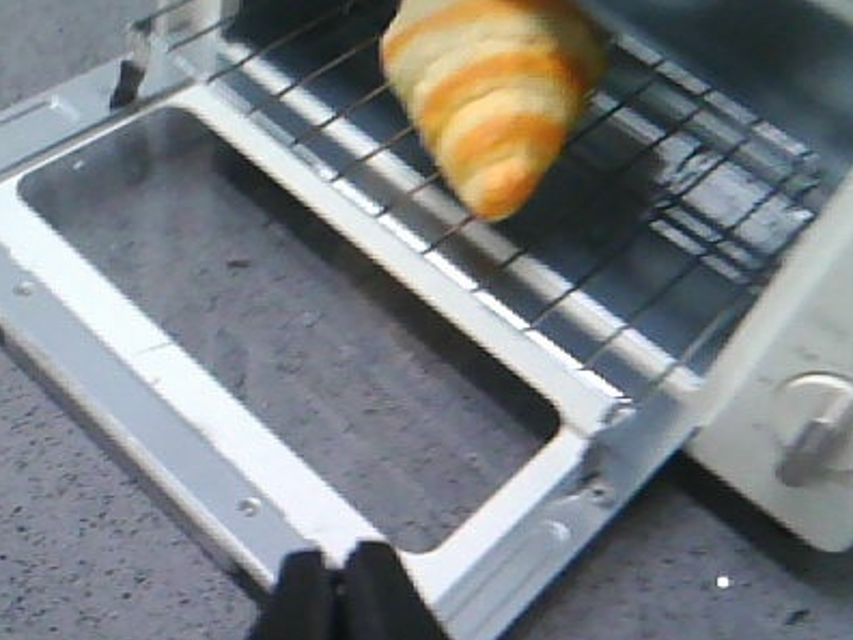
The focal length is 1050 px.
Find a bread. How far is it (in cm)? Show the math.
Location: (494, 61)
Endpoints: (402, 2), (563, 142)
Size in pixels = √((563 − 402)² + (142 − 2)²) = 213 px
Real size ≈ 8.1 cm
Distance = focal length × real size ÷ size in pixels = 1050 × 8.1 ÷ 213 = 39.9 cm
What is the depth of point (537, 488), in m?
0.354
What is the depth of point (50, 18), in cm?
53.9
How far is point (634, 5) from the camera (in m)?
0.518
